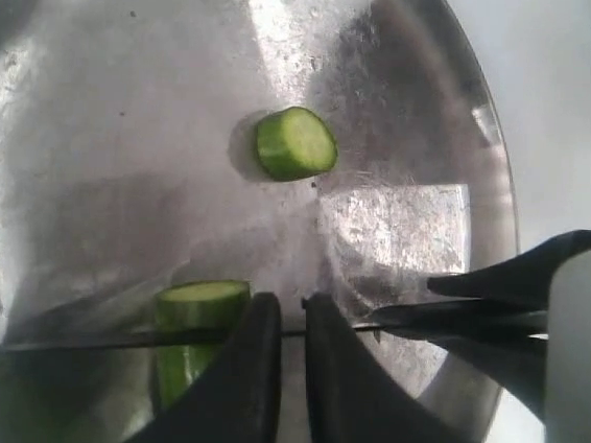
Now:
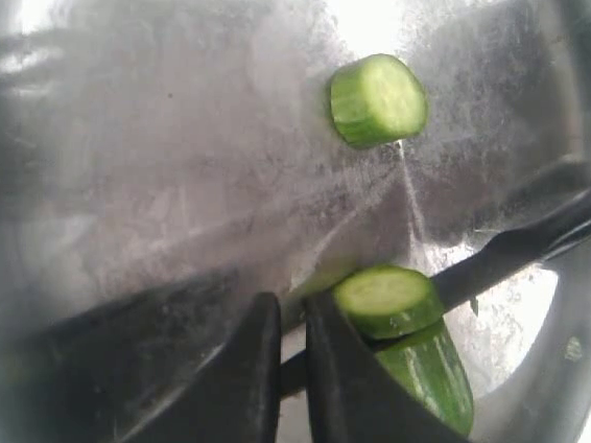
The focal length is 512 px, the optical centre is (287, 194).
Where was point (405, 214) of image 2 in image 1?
[326, 268]
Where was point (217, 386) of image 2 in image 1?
on the gripper
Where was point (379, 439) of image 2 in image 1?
on the gripper
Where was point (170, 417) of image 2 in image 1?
on the gripper
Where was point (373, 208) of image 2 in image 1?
[297, 263]
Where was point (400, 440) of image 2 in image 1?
on the gripper
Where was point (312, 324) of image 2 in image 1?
on the gripper
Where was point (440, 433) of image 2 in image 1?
on the gripper
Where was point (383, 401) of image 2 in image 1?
on the gripper
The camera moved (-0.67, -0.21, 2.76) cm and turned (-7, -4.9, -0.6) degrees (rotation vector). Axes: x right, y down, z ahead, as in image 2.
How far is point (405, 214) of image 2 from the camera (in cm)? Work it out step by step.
Match in image 1: (326, 268)
Lens distortion: small
With the camera's turn undone = (326, 268) rotated by (7, 4.9, 0.6) degrees = (369, 206)
Disparity in x = 369 - 405 = -36 px
Pixels from centre = 369 - 287 = 82 px
Depth = (focal length * move right - pixels from centre * move ahead) / disparity = (512 * (-0.67) - 82 * 2.76) / (-36) = (-343.04 - 226.32) / (-36) = -569.36 / (-36) = 15.8 cm
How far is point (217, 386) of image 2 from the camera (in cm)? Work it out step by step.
Match in image 1: it moves with the camera, so can't triangulate
Estimated depth: about 7.8 cm
